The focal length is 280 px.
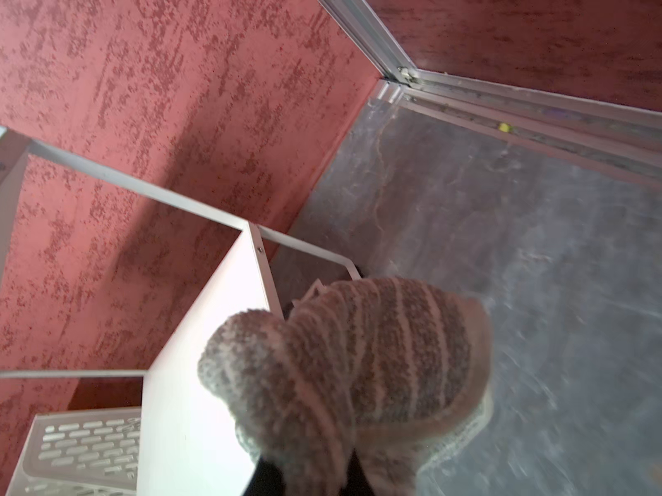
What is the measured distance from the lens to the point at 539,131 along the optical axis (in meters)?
0.29

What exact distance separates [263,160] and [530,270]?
37.9 centimetres

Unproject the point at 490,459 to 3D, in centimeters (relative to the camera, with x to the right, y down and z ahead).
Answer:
(12.9, 16.3, 24.7)

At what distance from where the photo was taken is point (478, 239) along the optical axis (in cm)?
29.5

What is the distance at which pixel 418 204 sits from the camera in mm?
349

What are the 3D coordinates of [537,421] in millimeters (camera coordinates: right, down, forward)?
(157, 125, 234)

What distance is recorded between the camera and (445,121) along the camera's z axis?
1.155 feet

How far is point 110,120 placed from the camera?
324 millimetres

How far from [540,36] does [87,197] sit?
21.44 inches

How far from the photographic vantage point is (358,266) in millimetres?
390

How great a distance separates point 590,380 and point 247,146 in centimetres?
45.1

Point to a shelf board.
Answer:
[200, 342]

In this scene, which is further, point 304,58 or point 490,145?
point 304,58

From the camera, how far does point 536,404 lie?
0.24m

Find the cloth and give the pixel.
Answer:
(363, 364)

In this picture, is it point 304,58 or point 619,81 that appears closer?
point 619,81

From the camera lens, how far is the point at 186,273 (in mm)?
496

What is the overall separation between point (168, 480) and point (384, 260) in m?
0.31

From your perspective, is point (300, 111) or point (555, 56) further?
point (300, 111)
